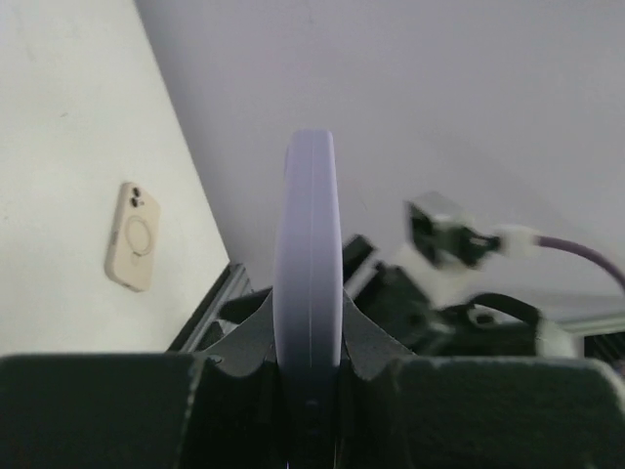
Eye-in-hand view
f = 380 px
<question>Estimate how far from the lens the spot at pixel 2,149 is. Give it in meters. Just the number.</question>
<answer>0.374</answer>
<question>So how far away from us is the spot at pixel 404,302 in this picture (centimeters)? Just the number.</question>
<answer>25.5</answer>
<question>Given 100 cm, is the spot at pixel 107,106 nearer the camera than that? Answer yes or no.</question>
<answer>Yes.</answer>
